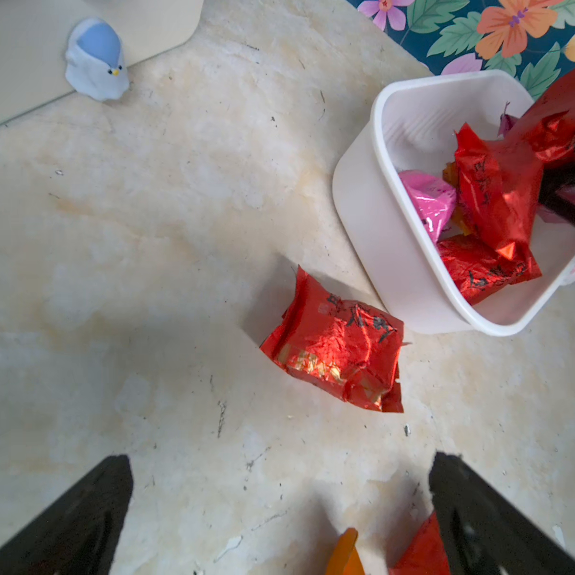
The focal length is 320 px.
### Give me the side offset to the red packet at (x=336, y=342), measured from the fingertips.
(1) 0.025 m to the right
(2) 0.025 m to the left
1

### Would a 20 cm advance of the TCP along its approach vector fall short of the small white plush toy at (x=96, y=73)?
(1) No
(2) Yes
1

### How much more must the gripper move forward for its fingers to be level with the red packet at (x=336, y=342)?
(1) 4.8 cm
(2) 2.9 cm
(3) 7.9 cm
3

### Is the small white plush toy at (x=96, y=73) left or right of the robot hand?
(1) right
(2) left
2

